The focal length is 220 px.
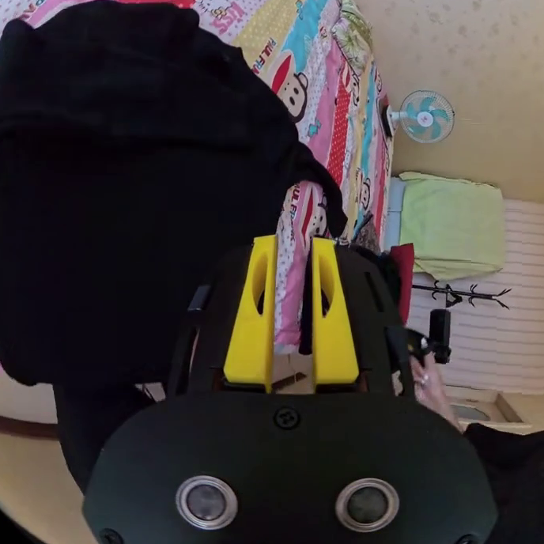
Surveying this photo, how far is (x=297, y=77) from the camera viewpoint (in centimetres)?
46.6

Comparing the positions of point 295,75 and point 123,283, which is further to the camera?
point 295,75

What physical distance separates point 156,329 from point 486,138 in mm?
2486

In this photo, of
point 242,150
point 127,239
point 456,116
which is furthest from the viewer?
point 456,116

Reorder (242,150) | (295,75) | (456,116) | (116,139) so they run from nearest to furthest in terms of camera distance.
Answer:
1. (116,139)
2. (242,150)
3. (295,75)
4. (456,116)

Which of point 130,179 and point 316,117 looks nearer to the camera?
point 130,179

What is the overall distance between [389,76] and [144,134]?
1.720 metres

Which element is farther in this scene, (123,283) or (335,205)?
(335,205)

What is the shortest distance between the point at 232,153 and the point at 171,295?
0.248 metres

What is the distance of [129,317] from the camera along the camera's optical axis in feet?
0.905

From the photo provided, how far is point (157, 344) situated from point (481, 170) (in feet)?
9.469

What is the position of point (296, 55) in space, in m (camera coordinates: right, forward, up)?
(0.049, 0.433, 0.599)

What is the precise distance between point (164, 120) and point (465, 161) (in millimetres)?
2619

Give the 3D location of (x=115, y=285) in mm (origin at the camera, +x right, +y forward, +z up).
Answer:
(-205, 256, -23)

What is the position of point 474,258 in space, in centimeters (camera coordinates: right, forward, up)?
(212.2, 173.2, 8.0)

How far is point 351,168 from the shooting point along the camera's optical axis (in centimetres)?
80.9

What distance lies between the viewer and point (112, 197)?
0.751 ft

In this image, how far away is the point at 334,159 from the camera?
27.10 inches

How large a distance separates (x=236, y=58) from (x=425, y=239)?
2.372m

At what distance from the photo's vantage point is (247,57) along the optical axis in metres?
0.330

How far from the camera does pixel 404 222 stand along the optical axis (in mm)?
2063

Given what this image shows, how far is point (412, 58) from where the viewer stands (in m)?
0.799

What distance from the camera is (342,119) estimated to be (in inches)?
27.76
